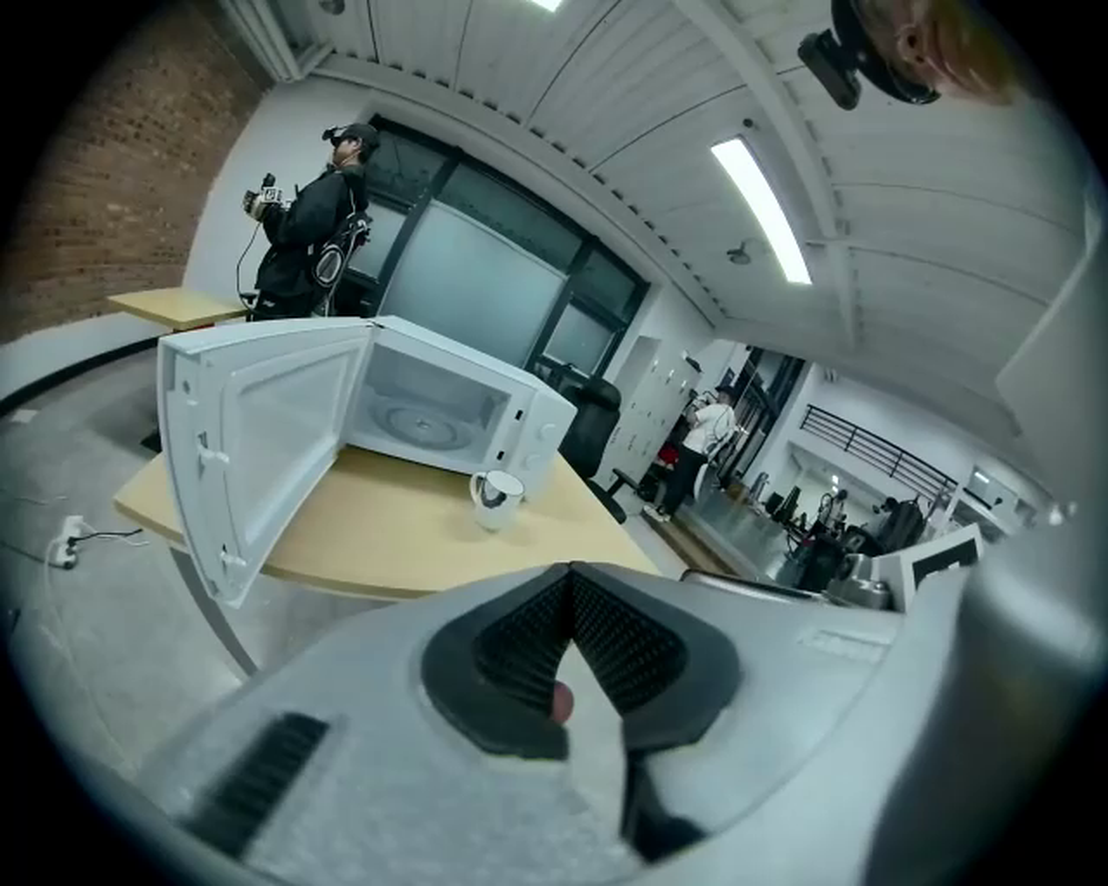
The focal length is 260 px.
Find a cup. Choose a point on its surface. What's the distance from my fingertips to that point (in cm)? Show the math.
Where the fingertips would meet: pixel (576, 562), depth: about 11.0 cm
Cup: pixel (494, 490), depth: about 43.8 cm
Forward = object depth - fingertip depth = 43.8 - 11.0 = 32.8 cm
Right of the fingertips: about -11.9 cm
Down from the fingertips: about 2.9 cm
Total distance = sqrt(forward^2 + right^2 + down^2) = sqrt(32.8^2 + (-11.9)^2 + 2.9^2) = 35.0 cm
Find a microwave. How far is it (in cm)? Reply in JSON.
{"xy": [421, 398], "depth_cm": 71.6}
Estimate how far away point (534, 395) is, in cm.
54.7
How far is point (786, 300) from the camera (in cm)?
207.4
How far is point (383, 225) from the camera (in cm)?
173.4
